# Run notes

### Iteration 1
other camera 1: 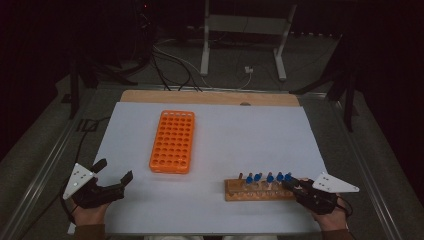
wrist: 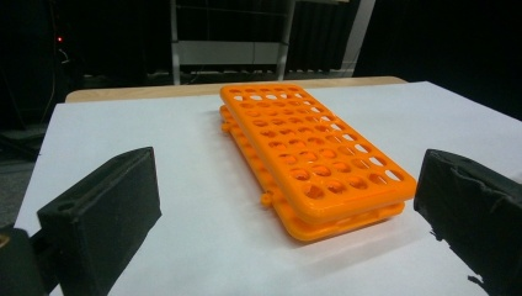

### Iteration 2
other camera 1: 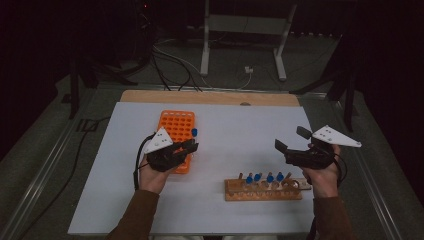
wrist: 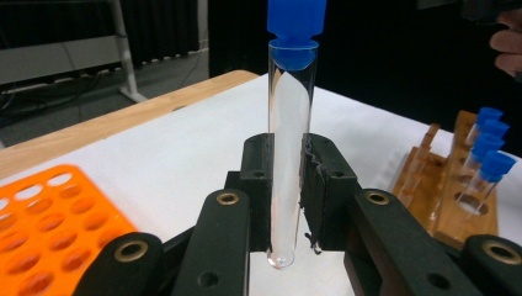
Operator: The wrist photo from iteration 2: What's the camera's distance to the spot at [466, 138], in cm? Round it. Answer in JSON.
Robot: {"value_cm": 28}
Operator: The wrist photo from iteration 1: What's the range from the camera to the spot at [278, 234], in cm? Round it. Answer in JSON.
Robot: {"value_cm": 23}
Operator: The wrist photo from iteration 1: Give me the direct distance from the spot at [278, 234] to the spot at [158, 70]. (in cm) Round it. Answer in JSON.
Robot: {"value_cm": 210}
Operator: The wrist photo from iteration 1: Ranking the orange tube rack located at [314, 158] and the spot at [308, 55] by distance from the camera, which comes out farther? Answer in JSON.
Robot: {"value": "spot at [308, 55]"}
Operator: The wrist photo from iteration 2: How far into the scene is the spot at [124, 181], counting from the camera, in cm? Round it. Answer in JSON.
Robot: {"value_cm": 30}
